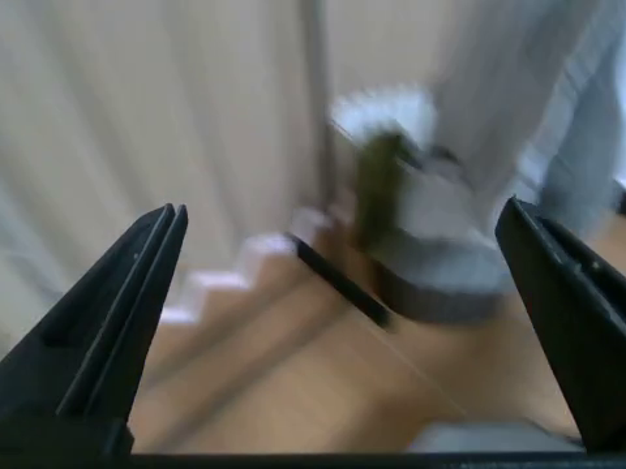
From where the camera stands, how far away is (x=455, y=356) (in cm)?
104.0

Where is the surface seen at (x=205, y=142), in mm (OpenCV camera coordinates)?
(-248, -213, 975)

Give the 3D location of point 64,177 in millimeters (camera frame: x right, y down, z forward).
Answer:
(-488, -112, 824)

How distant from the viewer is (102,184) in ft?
2.843

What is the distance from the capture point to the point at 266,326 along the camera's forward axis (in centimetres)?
112.5

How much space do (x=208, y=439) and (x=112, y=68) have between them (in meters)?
0.790

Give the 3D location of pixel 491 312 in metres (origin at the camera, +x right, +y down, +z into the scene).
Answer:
(0.446, 0.194, 1.061)

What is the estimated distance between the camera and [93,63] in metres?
0.759

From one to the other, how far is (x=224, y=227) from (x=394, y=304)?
492 millimetres

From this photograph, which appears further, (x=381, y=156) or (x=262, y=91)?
(x=262, y=91)

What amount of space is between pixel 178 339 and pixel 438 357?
0.671m

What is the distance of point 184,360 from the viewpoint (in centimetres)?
107.2

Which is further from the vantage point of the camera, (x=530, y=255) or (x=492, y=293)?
(x=492, y=293)

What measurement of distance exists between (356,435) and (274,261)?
55.2 cm

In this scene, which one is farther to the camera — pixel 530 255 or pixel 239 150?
pixel 239 150

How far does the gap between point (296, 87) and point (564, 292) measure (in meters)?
0.978

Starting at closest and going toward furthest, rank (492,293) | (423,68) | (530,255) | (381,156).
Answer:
(530,255) → (381,156) → (492,293) → (423,68)

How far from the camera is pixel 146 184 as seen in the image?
94.9 centimetres

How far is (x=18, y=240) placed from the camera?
0.801 m

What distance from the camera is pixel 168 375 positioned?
1.043 meters

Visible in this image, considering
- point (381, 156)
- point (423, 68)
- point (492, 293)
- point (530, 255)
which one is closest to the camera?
point (530, 255)

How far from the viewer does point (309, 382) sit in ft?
3.312

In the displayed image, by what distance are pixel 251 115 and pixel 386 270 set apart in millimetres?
501
